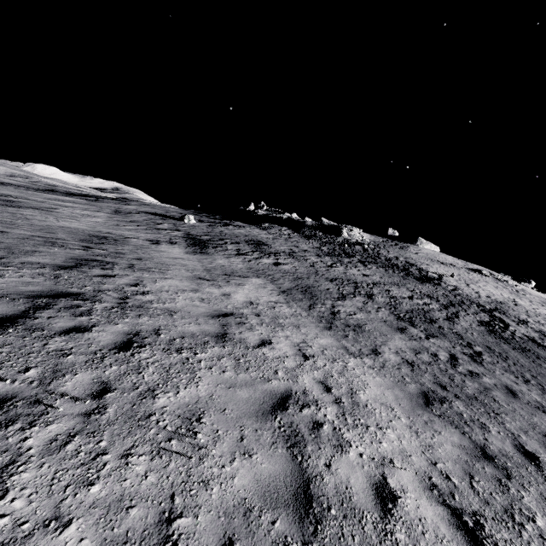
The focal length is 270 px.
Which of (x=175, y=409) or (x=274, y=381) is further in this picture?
(x=274, y=381)

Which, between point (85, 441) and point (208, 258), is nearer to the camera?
point (85, 441)

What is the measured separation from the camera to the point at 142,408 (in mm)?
3854

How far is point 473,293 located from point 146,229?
99.1 feet

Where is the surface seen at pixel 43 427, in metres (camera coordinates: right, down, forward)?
(-2.66, 1.80, 3.17)

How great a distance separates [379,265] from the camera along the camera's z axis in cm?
3038

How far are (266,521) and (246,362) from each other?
315 centimetres

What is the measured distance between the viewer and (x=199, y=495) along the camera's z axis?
2906mm

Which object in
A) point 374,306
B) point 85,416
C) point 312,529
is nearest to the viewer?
point 312,529

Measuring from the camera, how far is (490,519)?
12.1 feet

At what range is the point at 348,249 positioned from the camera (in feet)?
127

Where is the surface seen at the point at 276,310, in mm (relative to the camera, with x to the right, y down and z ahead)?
(152, 1504, 10812)

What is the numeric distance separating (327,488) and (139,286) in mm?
7767

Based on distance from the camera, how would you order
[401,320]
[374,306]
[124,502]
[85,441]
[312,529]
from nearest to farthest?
[124,502]
[312,529]
[85,441]
[401,320]
[374,306]

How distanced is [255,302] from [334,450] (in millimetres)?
7281

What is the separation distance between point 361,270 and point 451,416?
1945cm

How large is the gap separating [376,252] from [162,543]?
4109cm

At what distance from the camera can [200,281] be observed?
464 inches

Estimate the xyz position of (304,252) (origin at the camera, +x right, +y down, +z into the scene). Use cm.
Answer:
(335, -210, 2862)

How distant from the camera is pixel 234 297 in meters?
10.8

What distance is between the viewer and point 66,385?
3879 mm

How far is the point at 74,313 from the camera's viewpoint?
5.97 meters

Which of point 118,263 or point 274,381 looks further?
point 118,263
